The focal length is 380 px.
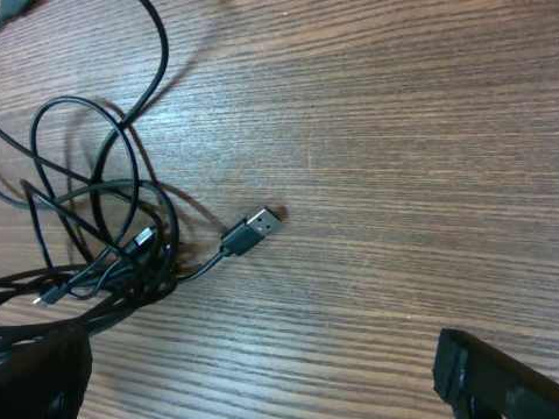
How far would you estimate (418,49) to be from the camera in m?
0.154

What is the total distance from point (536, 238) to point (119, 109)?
215 mm

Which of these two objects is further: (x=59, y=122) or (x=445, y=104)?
(x=59, y=122)

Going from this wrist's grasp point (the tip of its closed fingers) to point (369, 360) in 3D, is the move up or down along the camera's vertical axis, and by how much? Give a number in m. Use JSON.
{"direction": "down", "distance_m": 0.037}

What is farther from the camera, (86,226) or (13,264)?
(13,264)

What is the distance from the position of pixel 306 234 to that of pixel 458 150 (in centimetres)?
7.5

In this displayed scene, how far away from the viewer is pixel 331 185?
0.175 meters

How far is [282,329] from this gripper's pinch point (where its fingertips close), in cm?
10.4

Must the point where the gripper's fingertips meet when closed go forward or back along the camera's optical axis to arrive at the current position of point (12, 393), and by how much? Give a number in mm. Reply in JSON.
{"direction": "back", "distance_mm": 30}

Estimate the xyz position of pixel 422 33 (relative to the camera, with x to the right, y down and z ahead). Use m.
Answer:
(0.057, -0.071, 0.152)

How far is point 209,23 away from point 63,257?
180 millimetres

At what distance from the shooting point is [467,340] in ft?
0.283

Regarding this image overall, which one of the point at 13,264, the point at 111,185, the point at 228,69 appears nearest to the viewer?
the point at 228,69

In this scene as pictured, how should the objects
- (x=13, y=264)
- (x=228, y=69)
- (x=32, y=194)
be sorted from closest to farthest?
(x=228, y=69)
(x=32, y=194)
(x=13, y=264)

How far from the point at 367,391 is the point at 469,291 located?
69mm

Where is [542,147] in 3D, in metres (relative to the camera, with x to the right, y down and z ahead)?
(0.098, -0.023, 0.143)

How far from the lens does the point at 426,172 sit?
6.26 inches

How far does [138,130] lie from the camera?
0.696 ft

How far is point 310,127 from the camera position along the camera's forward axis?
175 mm

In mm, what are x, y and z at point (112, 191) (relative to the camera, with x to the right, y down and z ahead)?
(-100, -11, 223)

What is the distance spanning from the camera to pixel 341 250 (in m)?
0.178

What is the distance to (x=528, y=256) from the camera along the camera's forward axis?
0.491 ft

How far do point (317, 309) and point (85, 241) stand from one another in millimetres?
157

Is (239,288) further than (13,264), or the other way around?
(13,264)

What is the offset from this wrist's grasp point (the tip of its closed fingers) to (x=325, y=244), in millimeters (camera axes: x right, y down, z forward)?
(25, -18, 86)

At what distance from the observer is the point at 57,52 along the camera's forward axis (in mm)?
227
